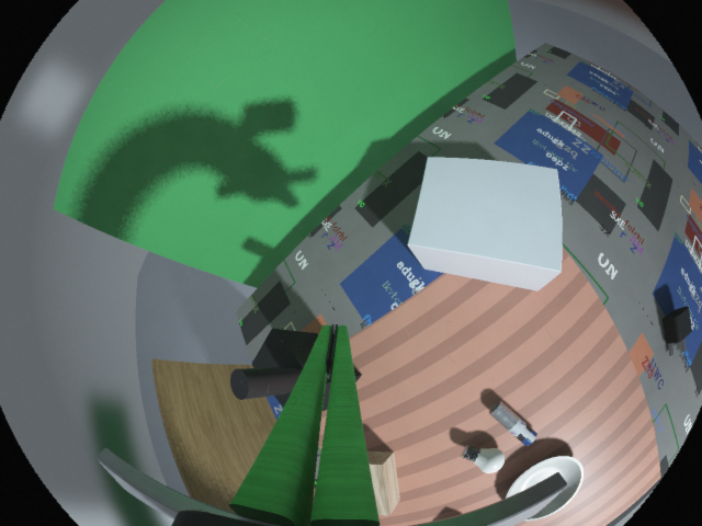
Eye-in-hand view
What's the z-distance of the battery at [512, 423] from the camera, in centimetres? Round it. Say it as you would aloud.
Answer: Sixteen centimetres
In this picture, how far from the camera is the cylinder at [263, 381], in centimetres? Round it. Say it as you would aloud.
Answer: Sixteen centimetres
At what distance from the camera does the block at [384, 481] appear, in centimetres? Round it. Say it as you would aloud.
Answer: Eighteen centimetres
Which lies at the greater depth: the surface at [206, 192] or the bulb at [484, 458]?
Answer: The surface at [206, 192]
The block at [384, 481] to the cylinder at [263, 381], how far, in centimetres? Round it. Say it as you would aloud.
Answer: Eighteen centimetres
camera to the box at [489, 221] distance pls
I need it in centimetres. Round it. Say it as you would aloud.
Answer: Eighteen centimetres
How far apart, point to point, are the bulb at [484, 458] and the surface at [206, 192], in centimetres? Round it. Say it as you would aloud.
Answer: Fifty-three centimetres
